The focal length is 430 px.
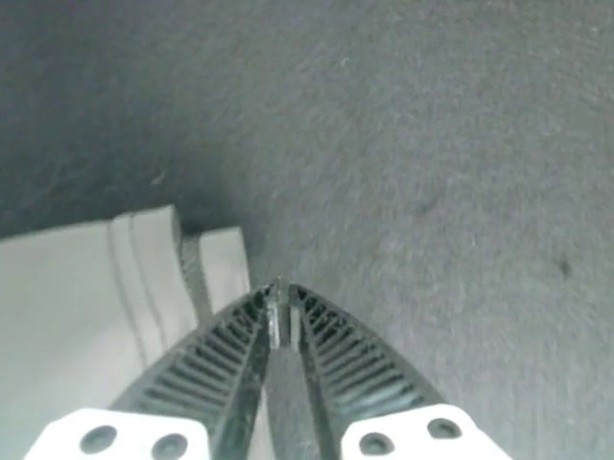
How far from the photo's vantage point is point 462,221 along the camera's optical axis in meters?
0.157

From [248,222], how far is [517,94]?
0.107m

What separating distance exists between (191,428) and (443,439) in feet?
0.141

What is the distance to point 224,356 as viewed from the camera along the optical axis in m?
0.097

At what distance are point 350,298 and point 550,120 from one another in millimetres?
97

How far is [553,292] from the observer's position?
160 mm

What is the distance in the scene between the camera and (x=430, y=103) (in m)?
0.154

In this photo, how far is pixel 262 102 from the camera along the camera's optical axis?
0.152 m

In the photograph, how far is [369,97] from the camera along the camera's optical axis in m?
0.153

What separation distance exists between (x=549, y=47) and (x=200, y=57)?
12.4 centimetres

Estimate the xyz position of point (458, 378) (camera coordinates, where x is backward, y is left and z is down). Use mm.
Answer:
(-159, -51, 54)

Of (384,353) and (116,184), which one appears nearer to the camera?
(384,353)

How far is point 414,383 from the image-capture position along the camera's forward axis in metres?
0.089

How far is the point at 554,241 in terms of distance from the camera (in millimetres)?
159

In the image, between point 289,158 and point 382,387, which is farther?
point 289,158

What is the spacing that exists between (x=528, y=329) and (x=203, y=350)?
12.0 centimetres

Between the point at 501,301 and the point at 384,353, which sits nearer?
the point at 384,353

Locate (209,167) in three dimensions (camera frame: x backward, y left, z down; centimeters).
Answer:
(-15.2, 3.9, -2.2)

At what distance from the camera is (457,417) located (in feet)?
0.258

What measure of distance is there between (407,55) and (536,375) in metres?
0.126

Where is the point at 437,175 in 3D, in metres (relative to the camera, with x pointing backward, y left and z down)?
(-0.156, -0.042, -0.020)
